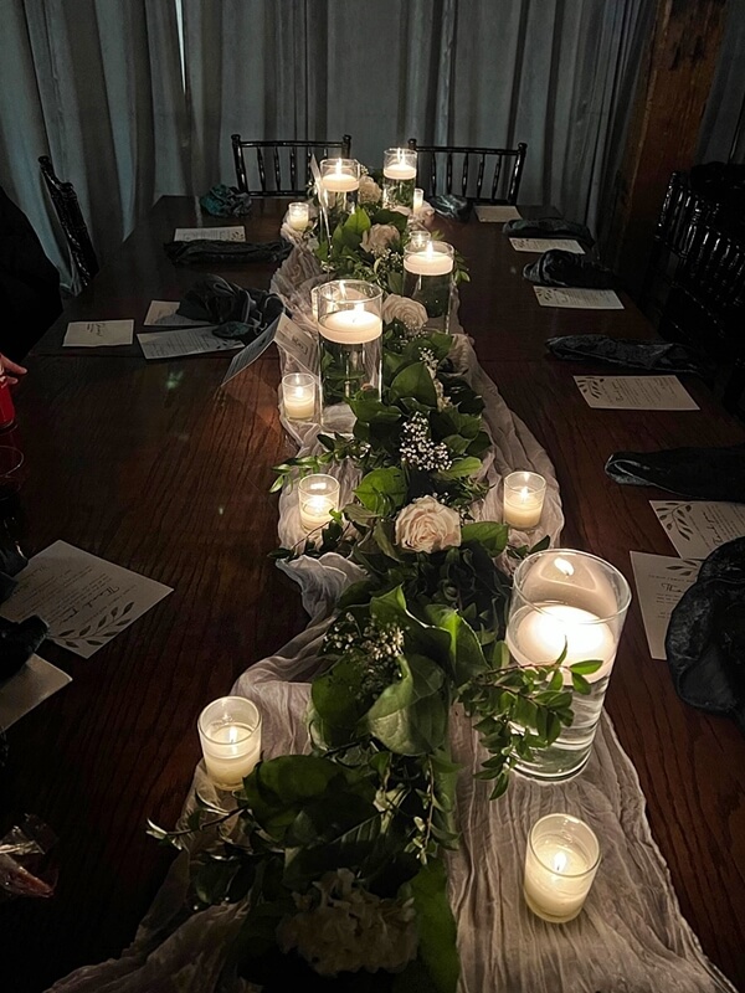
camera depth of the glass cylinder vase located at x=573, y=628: 0.99 metres
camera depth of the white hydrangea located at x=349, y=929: 0.83 metres
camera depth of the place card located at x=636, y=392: 1.64 metres
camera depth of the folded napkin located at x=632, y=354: 1.71 metres
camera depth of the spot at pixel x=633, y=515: 1.35 metres
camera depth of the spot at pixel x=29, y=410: 1.54 metres
